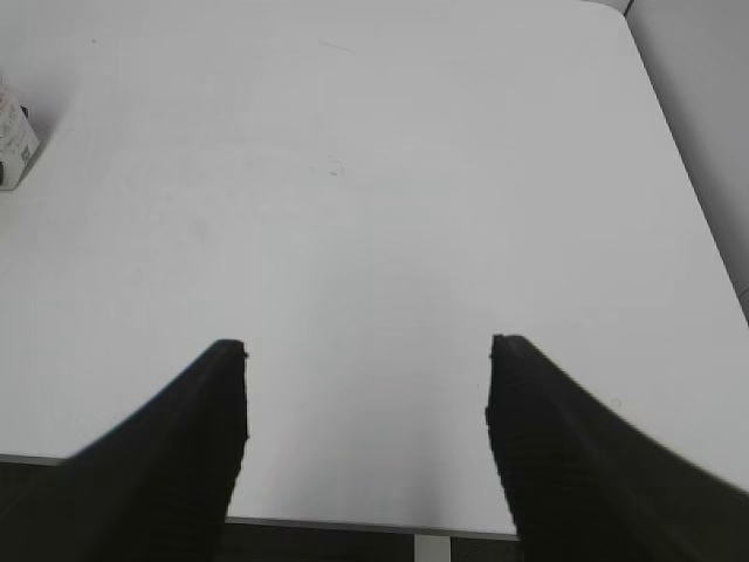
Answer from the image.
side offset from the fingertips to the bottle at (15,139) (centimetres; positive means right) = -24.9
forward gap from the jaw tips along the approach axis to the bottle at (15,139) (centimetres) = 32.1
